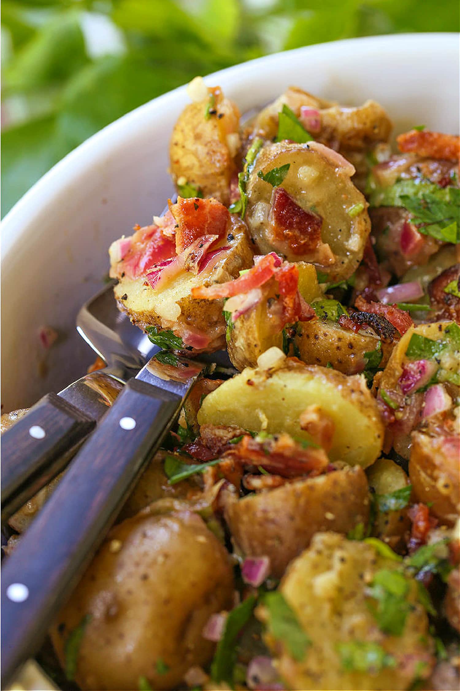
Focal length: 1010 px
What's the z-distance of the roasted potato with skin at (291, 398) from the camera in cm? 23.7 cm
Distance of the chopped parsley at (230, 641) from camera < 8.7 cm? no
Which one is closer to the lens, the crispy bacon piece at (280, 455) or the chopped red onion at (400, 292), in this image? the crispy bacon piece
